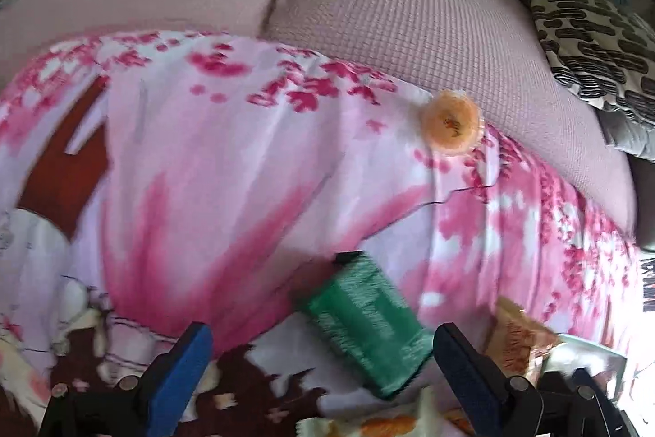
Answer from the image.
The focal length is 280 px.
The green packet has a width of 4.2 cm.
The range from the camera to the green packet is 12.5 cm.
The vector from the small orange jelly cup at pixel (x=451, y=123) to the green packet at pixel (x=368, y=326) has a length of 14.3 cm.
